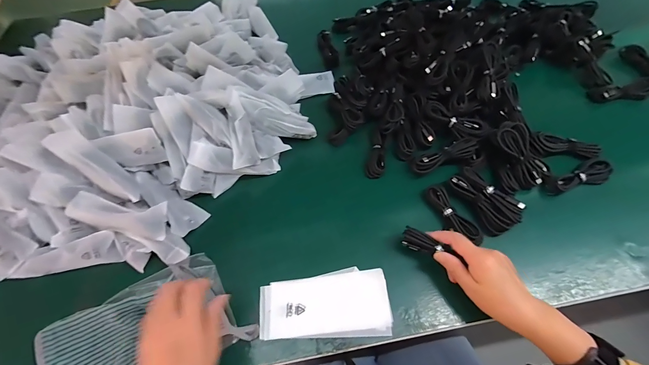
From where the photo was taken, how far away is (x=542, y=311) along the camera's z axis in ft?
1.033

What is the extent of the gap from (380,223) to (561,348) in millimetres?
287

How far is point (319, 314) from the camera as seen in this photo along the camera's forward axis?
1.255 ft

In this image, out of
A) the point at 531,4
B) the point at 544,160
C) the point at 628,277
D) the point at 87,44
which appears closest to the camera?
the point at 628,277

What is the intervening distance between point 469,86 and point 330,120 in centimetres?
26.4

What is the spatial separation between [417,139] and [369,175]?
0.113m

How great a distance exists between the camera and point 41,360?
1.140 ft

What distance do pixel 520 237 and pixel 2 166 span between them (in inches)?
32.62

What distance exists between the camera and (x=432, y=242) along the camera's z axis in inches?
15.14

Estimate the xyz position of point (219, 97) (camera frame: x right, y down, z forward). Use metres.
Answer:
(-0.182, -0.147, 0.482)

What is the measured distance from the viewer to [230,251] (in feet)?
1.619

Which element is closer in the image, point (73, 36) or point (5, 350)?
point (5, 350)

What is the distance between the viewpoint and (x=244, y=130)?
19.32 inches

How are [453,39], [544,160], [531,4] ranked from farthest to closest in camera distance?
[531,4]
[453,39]
[544,160]

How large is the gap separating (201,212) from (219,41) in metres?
0.357

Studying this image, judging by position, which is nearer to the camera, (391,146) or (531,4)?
(391,146)

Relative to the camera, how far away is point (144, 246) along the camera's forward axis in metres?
0.415

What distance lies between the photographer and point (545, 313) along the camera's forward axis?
1.025ft

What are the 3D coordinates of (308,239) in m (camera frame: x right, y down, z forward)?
(-0.031, 0.111, 0.538)

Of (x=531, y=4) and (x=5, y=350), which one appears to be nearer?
(x=5, y=350)

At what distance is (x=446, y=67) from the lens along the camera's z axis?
0.518 m

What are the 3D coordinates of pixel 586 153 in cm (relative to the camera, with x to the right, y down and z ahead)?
(44.5, -4.9, 47.4)

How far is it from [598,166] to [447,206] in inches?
10.53
